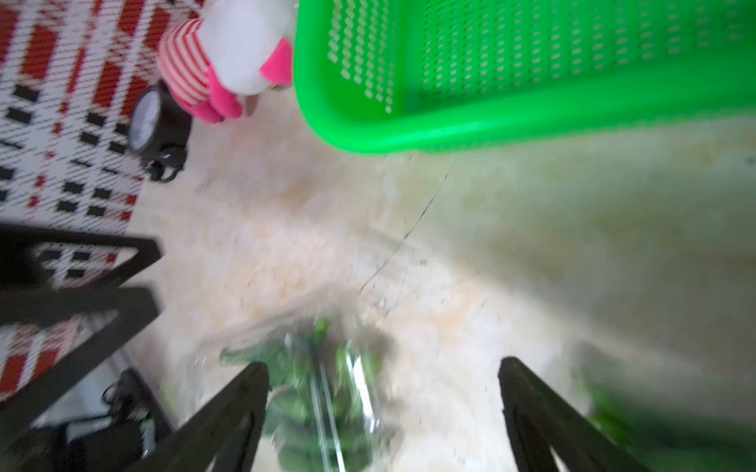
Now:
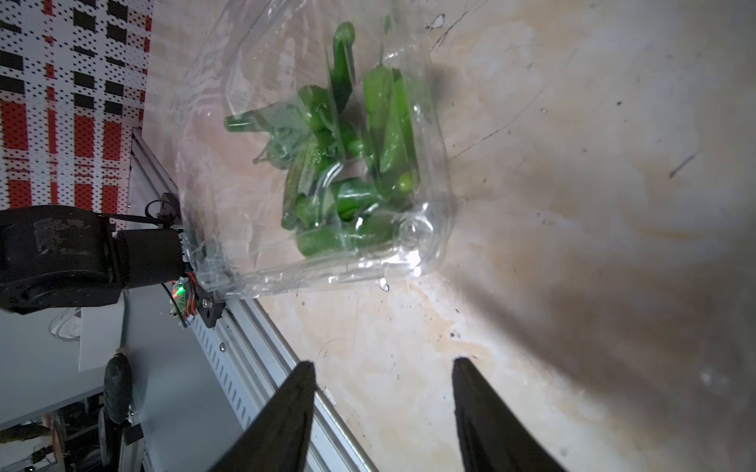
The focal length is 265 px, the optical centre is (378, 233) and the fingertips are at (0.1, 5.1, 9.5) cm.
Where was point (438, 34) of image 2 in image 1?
[382, 312]
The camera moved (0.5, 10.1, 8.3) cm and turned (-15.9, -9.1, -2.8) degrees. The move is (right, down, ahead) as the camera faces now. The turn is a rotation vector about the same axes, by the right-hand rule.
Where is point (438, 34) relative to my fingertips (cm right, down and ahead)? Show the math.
In image 1: (382, 312)
Lens distortion: small, but non-square pixels can throw off triangulation
Depth ≈ 14.4 cm
Right of the camera ≈ 3.3 cm
Down from the camera ≈ -10.1 cm
Offset = (right, down, depth) - fingertips = (3.3, -10.1, 14.4) - (0.1, 5.1, 9.5) = (3.2, -15.2, 4.9) cm
If I closed now, would that point be between the fingertips? no
